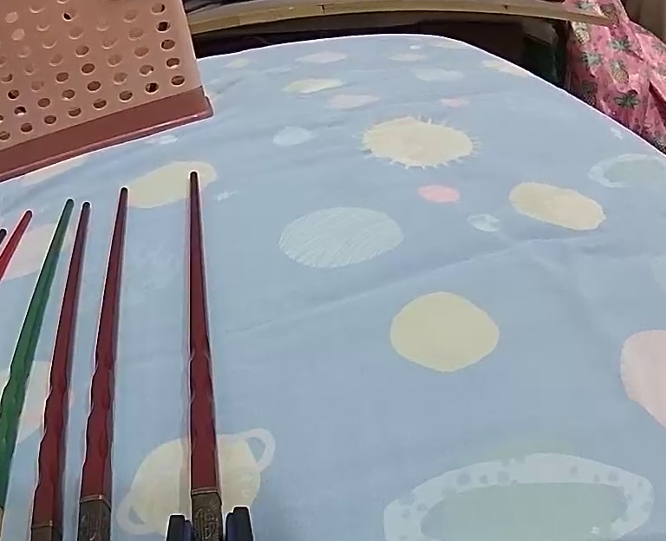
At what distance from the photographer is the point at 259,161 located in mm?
293

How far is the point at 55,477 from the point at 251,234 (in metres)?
0.132

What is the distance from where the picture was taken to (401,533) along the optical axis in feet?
0.375

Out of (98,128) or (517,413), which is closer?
(517,413)

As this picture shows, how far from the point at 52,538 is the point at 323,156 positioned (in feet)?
0.757

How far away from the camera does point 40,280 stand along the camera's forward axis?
0.695 feet

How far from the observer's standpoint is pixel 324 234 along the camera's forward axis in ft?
0.735

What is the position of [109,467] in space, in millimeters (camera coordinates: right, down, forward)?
(-61, 54, 132)

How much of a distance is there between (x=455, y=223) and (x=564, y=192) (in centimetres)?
6.9

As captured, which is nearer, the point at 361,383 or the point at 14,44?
the point at 361,383

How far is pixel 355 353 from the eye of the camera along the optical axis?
165mm

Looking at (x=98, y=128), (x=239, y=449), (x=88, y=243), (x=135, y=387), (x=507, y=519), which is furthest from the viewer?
(x=98, y=128)

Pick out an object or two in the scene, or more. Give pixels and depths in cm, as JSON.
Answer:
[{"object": "dark red chopstick", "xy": [202, 357], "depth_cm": 16.4}]

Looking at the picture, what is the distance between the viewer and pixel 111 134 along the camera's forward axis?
0.359 metres

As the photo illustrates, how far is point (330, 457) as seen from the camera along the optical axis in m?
0.133

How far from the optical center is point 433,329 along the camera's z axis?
0.172 metres

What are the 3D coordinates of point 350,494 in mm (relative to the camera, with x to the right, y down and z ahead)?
(6, 54, 124)

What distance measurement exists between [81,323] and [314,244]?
0.097m
